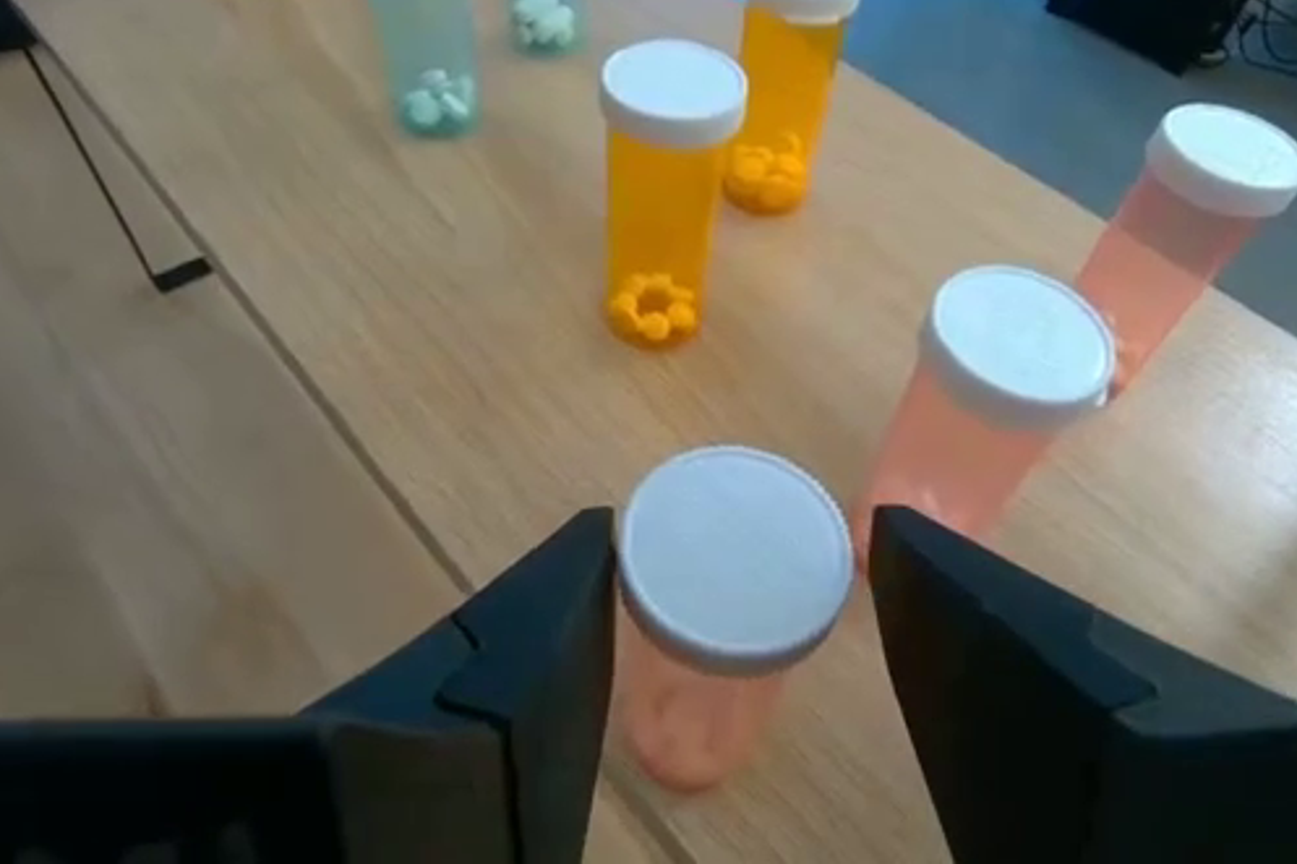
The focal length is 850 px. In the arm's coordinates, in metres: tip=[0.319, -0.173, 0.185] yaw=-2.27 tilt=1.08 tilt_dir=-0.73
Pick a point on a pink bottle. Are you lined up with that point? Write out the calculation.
Pink bottle: pixel (724, 609)
Spot straight below the gripper: (760, 538)
Gap right in the image ~ -0.005 m
Gap up in the image ~ -0.012 m
Image right, in the arm's axes = (cos(yaw), sin(yaw)) = (cos(-2.27), sin(-2.27)) = (-0.644, -0.765)
Image up, in the arm's axes = (-sin(yaw), cos(yaw)) = (0.765, -0.644)
Move = gap right * image right + gap up * image up = -0.005 * (-0.644, -0.765) + (-0.012) * (0.765, -0.644) = (-0.006, 0.012) m
Goal = tip + move = (0.319, -0.173) + (-0.006, 0.012) = (0.313, -0.161) m
Distance to move = sqrt((-0.006)**2 + 0.012**2) = 0.013 m
Lined up (within 0.02 m)? 0.013 < 0.02, so yes
